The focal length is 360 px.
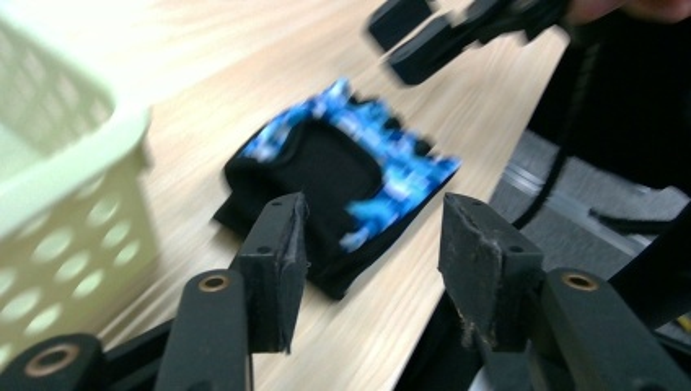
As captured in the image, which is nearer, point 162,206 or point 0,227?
point 0,227

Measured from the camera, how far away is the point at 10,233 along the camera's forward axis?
0.068 m

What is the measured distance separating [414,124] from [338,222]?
12.4 centimetres

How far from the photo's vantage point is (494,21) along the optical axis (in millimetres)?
171

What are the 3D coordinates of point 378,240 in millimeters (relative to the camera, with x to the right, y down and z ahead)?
(15, 20, 163)

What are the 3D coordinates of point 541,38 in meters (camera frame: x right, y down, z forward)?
(0.216, -0.174, 0.387)

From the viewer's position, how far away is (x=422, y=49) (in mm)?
180

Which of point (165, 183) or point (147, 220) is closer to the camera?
point (147, 220)

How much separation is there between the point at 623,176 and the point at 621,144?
0.520ft

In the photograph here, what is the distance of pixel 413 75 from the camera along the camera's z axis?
0.189m

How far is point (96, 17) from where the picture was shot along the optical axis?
23.4 centimetres

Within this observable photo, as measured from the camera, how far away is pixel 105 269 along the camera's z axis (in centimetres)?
12.4

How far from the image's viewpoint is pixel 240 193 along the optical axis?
0.508 feet

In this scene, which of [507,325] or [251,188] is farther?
[251,188]

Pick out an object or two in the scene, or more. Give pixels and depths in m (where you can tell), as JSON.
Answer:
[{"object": "glove", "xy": [343, 191], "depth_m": 0.169}, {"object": "basket", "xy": [66, 202]}]

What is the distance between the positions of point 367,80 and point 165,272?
0.624ft

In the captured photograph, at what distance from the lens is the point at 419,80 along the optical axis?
19.2cm

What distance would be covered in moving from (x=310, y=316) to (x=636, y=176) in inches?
64.47
